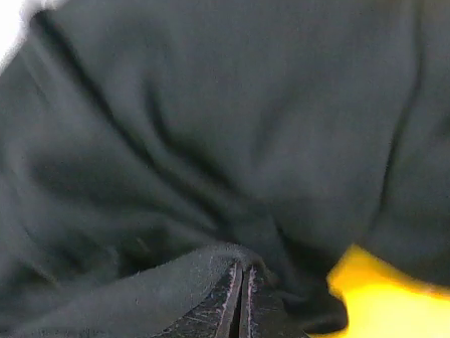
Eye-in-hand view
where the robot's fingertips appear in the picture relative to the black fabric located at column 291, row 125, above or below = below
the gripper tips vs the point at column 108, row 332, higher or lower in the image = higher
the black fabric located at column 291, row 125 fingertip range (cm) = 6.5
